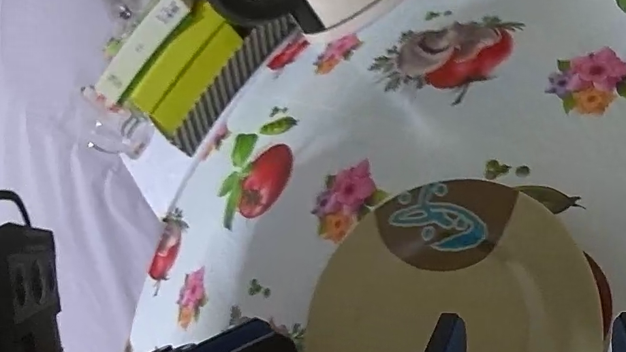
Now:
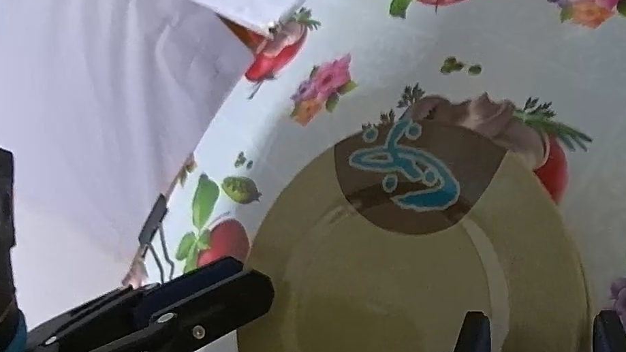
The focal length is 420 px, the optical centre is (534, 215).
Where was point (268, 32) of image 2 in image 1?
[162, 222]
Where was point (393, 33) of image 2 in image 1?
[225, 247]
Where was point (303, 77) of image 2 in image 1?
[181, 283]
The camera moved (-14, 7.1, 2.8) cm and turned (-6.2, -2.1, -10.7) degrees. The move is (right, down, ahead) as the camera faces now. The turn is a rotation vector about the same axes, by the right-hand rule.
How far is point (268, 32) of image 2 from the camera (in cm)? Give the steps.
Same point in image 1: (162, 222)
Lens distortion: too large to triangulate
Depth by eye ≈ 31.2 cm
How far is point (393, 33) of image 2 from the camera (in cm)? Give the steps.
Same point in image 1: (225, 247)
Lens distortion: too large to triangulate
Depth by eye ≈ 24.4 cm
